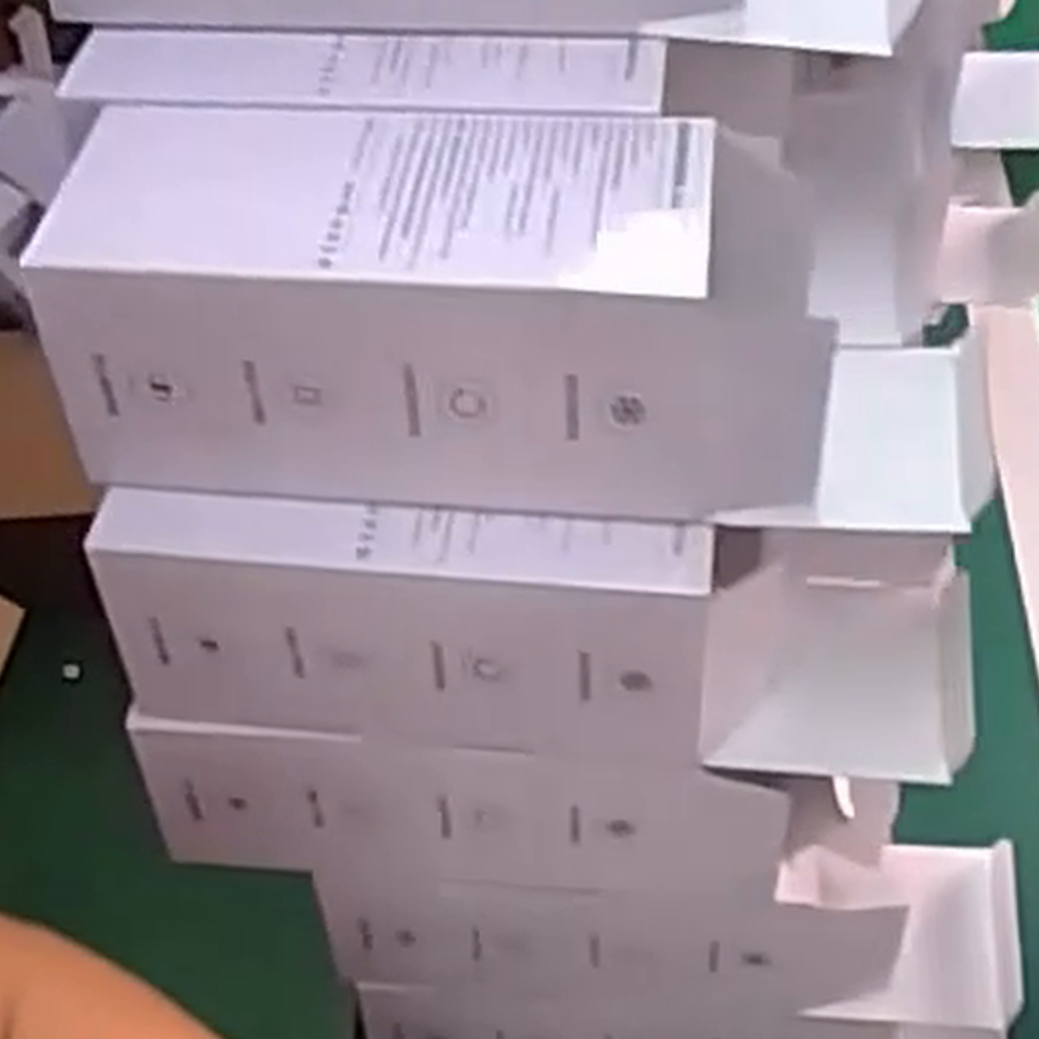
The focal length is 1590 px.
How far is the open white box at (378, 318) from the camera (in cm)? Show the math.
Edges: (29, 292), (831, 329)
Physical span: about 20.6 cm
Span in pixels = sqrt((831 - 29)^2 + (329 - 292)^2) = 803 px
Distance from the camera = focal length * physical span / span in pixels = 1590 * 20.6 / 803 = 40.8 cm
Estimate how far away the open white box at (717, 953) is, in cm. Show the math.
Edges: (337, 966), (1021, 935)
Physical span: about 23.6 cm
Span in pixels = sqrt((1021 - 337)^2 + (966 - 935)^2) = 685 px
Distance from the camera = focal length * physical span / span in pixels = 1590 * 23.6 / 685 = 54.8 cm
